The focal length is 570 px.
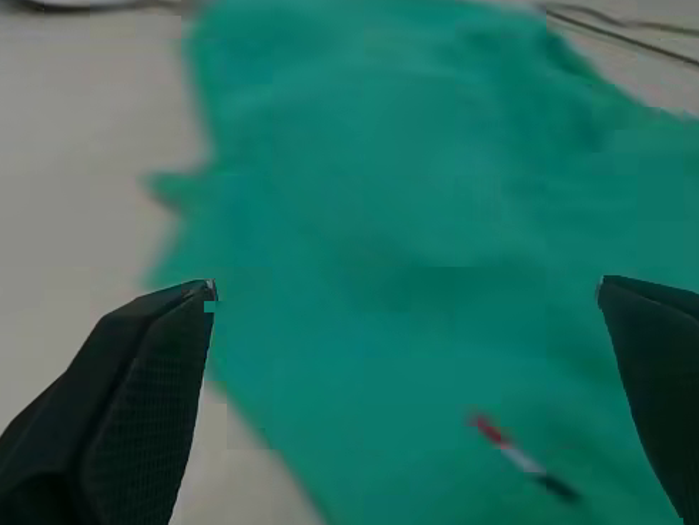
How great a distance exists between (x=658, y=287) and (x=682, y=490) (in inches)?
1.24

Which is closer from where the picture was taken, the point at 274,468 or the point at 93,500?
the point at 93,500

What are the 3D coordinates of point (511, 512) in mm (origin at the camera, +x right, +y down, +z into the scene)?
(44, 68, 153)

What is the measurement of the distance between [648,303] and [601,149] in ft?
0.778

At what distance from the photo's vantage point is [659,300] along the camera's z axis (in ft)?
0.282

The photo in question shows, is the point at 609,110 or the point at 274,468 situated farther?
the point at 609,110

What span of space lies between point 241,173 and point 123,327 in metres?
0.198

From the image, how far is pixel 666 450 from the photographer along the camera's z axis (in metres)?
0.082

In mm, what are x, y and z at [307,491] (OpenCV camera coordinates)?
(-12, 66, 164)

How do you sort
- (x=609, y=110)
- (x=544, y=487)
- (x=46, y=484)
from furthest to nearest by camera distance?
(x=609, y=110) > (x=544, y=487) > (x=46, y=484)

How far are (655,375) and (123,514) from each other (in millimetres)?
76

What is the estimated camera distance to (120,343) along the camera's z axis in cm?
7.4

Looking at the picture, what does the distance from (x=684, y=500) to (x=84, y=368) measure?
0.082 metres

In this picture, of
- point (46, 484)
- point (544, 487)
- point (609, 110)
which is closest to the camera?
point (46, 484)

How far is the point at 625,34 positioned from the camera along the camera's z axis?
1.852ft

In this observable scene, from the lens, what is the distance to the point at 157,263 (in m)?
0.251

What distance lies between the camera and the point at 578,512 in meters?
0.152

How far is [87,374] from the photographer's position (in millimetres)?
69

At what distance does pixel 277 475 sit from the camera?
17.0cm

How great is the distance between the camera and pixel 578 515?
0.496 feet

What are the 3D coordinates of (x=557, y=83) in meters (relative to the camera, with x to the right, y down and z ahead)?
(0.121, -0.104, 0.319)

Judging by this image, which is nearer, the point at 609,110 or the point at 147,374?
the point at 147,374

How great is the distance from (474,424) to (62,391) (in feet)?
0.444
